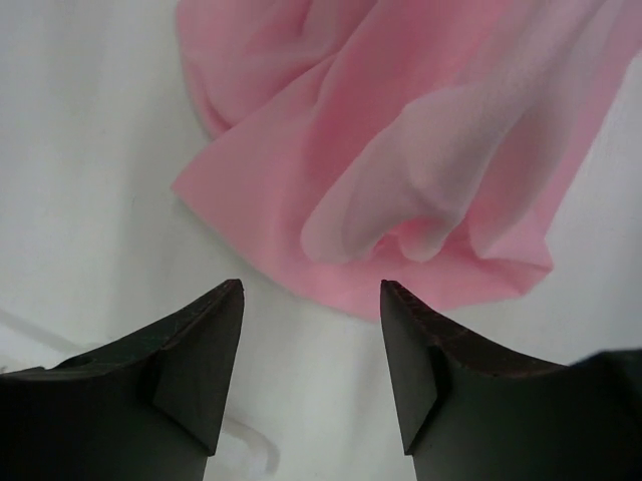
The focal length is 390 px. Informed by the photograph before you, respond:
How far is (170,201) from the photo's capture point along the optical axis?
1.119 feet

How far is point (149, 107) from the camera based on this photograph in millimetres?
335

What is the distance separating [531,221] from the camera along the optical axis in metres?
0.272

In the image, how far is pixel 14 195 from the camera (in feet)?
1.238

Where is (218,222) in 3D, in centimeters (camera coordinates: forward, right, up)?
(33.2, -8.9, 2.0)

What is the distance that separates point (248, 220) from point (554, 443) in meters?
0.301

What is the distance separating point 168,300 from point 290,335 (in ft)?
0.386

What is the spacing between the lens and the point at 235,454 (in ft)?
1.169

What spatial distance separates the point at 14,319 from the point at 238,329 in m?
0.376

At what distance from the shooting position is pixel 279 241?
32.4 centimetres

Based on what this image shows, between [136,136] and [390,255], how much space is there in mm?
242

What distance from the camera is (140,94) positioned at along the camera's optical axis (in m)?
0.336

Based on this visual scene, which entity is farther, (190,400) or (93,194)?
(93,194)

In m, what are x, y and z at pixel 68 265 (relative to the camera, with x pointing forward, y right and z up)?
(0.373, -0.245, -0.018)

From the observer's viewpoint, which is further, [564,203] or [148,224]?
[148,224]

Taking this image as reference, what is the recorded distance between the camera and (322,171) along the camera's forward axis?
0.305 m

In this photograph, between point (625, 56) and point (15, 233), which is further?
point (15, 233)

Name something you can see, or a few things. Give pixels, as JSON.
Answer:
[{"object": "t-shirt", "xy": [422, 150]}]
